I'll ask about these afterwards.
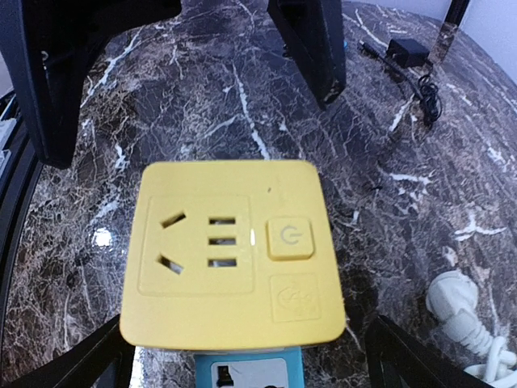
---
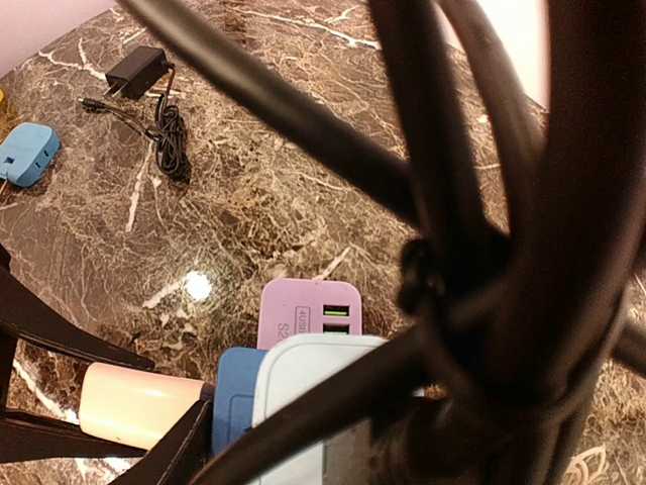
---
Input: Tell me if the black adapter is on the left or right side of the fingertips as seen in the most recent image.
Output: left
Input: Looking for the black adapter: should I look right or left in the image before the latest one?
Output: right
